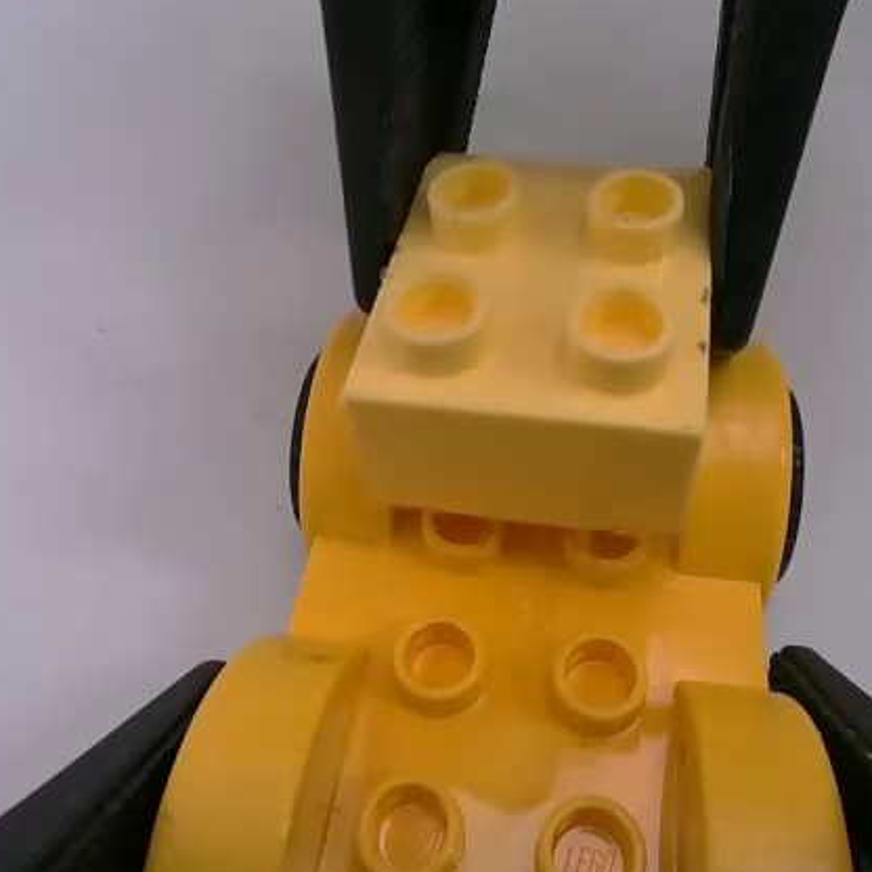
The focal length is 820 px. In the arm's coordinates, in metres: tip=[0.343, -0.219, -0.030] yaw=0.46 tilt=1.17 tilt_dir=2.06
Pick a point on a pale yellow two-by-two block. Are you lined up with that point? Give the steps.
Pale yellow two-by-two block: pixel (525, 428)
Spot straight below the gripper: (500, 701)
Error right in the picture ≈ 0.004 m
Error up in the picture ≈ 0.011 m
Picture right, in the arm's axes = (cos(yaw), sin(yaw)) = (cos(0.46), sin(0.46)) = (0.896, 0.444)
Picture up, in the arm's axes = (-sin(yaw), cos(yaw)) = (-0.444, 0.896)
Move = error right * picture right + error up * picture up = 0.004 * (0.896, 0.444) + 0.011 * (-0.444, 0.896) = (-0.001, 0.012) m
New position = tip + move = (0.343, -0.219) + (-0.001, 0.012) = (0.342, -0.207) m
Distance to move = sqrt((-0.001)^2 + 0.012^2) = 0.012 m
Lined up (within 0.02 m)? 0.012 < 0.02, so yes
